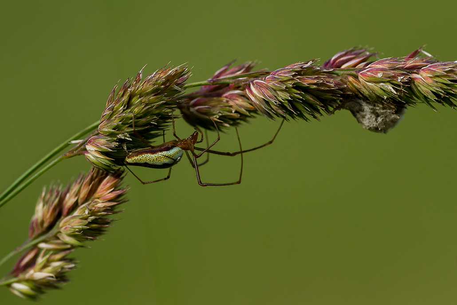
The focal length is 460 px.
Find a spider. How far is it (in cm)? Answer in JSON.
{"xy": [175, 154], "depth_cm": 6.1}
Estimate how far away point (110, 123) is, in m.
0.055
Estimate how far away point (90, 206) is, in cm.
5.7
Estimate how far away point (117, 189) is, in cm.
5.8
